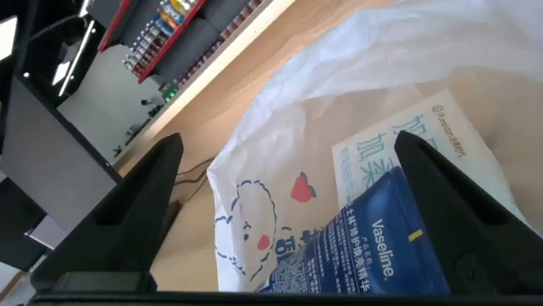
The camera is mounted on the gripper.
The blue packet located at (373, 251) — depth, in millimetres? The camera is 147 mm from the blue packet located at (373, 251).
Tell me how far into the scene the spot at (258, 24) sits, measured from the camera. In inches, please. The depth is 15.2 in.
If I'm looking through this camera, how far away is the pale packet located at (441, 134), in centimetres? It's about 16.7 cm away.
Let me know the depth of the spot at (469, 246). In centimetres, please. That's 7.8 cm.
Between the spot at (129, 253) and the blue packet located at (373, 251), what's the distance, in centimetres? 12.0 cm or so.
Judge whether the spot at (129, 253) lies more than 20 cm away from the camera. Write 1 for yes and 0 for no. 0
